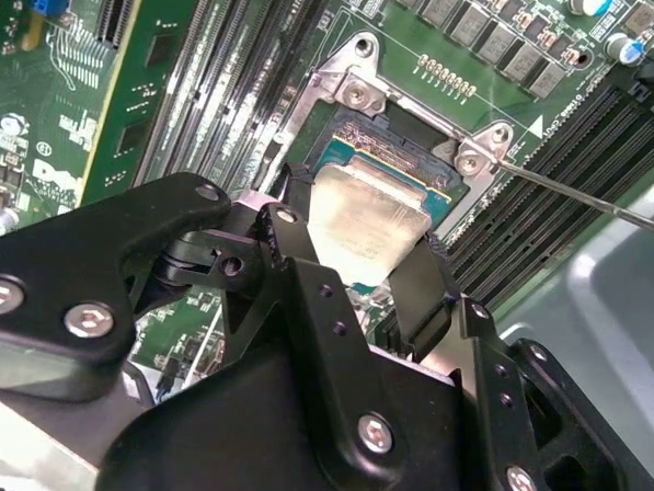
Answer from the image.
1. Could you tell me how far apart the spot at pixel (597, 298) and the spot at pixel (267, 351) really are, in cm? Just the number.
14.6
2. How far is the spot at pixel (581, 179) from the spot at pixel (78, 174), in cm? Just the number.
18.7
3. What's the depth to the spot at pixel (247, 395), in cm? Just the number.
6.5
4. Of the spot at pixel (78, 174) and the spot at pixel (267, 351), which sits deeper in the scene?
spot at pixel (78, 174)
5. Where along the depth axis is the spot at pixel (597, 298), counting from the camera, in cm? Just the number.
16.6
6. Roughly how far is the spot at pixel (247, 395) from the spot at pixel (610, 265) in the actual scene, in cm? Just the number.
16.1
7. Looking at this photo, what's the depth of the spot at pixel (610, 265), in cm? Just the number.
16.8
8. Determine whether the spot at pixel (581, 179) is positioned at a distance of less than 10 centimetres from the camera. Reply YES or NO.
NO
